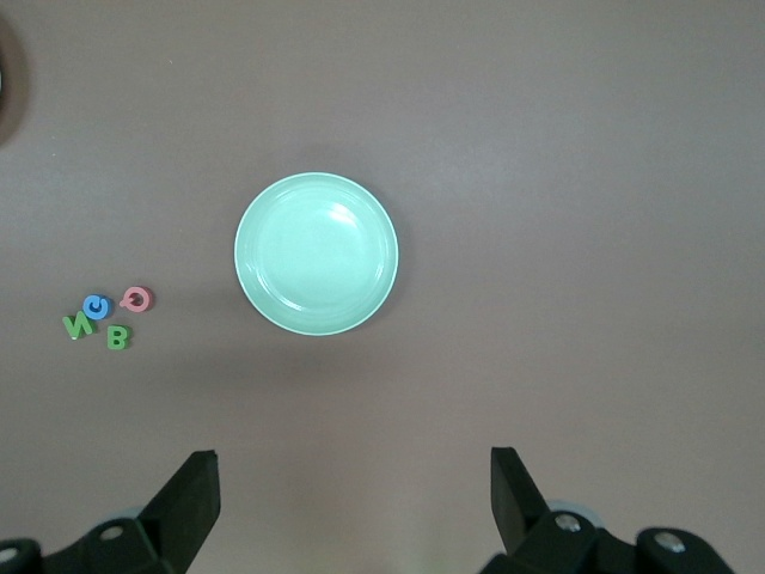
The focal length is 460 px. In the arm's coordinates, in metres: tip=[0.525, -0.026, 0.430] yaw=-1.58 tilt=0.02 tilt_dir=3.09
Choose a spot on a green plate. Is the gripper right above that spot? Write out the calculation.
Green plate: at (314, 245)
Spot straight below the gripper: (373, 291)
Gap right in the picture ≈ -0.072 m
Gap up in the picture ≈ 0.058 m
Picture right, in the arm's axes = (cos(yaw), sin(yaw)) = (cos(-1.58), sin(-1.58)) = (-0.009, -1.000)
Picture up, in the arm's axes = (-sin(yaw), cos(yaw)) = (1.000, -0.009)
Move = gap right * picture right + gap up * picture up = -0.072 * (-0.009, -1.000) + 0.058 * (1.000, -0.009) = (0.059, 0.071) m
Goal = tip + move = (0.525, -0.026) + (0.059, 0.071) = (0.584, 0.045) m
Length of the move = sqrt(0.059^2 + 0.071^2) = 0.092 m
Lined up (within 0.02 m)? 0.092 >= 0.02, so no
